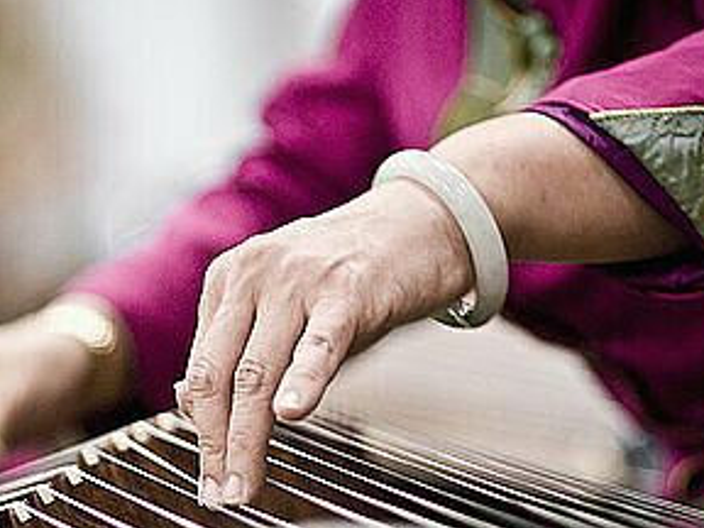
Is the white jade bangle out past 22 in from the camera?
Yes.

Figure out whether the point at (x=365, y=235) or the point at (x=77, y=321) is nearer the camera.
point at (x=365, y=235)

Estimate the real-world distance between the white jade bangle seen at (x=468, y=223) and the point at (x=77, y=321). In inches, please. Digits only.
18.5

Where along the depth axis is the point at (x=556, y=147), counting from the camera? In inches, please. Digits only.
35.7

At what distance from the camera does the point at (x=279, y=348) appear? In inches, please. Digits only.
34.2

